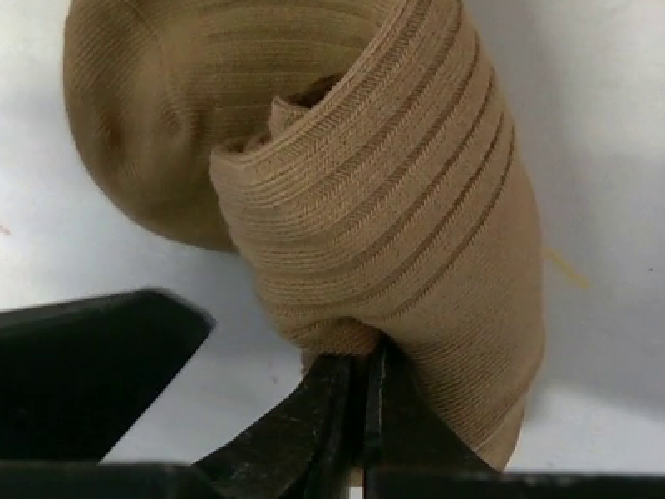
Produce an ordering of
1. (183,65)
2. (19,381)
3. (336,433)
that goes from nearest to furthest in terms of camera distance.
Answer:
(336,433) → (19,381) → (183,65)

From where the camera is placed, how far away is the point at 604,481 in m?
0.032

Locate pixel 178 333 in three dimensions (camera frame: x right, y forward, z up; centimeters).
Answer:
(-2.7, 11.7, -1.5)

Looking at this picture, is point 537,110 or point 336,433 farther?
point 537,110

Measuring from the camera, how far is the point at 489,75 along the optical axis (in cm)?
11.4

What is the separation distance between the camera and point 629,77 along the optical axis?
0.399ft

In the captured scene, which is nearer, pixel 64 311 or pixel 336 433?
pixel 336 433

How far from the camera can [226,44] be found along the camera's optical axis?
0.131 meters

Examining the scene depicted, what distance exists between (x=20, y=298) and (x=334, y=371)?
0.138 m

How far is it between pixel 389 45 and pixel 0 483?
3.45 inches

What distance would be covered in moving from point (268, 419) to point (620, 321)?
85 millimetres

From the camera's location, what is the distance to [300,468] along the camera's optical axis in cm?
7.6

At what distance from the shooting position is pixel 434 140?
10.9cm

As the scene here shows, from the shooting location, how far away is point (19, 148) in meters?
0.191

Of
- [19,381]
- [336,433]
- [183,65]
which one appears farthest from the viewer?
[183,65]

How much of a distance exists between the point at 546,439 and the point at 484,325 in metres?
0.054

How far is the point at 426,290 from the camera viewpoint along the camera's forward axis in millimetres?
115

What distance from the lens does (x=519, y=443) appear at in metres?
0.160

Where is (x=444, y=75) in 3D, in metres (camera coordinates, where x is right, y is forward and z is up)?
(0.019, 0.108, 0.029)

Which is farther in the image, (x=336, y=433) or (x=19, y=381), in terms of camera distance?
(x=19, y=381)

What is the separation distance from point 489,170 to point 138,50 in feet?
0.250

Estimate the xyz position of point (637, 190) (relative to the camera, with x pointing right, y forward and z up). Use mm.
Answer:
(62, 128, 12)

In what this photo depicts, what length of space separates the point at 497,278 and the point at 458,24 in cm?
4.5
